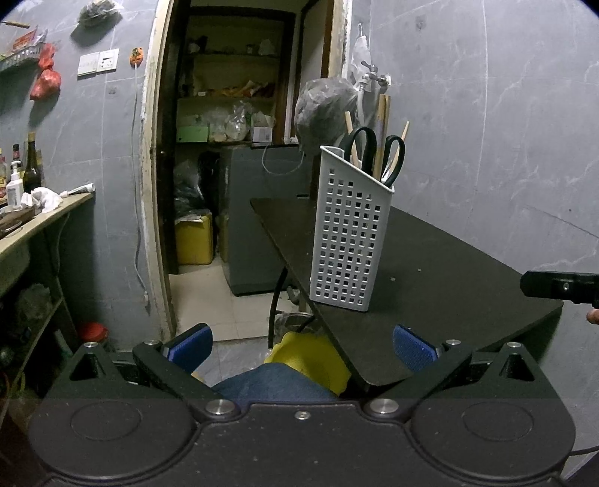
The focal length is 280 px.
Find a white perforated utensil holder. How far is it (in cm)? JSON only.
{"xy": [349, 228], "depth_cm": 30.1}
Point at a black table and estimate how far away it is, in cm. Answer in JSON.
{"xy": [442, 284], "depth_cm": 42.6}
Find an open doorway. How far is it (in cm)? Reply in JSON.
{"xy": [231, 149], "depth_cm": 137.4}
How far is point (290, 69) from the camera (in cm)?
191.5
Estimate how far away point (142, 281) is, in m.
1.086
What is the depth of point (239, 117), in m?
2.087
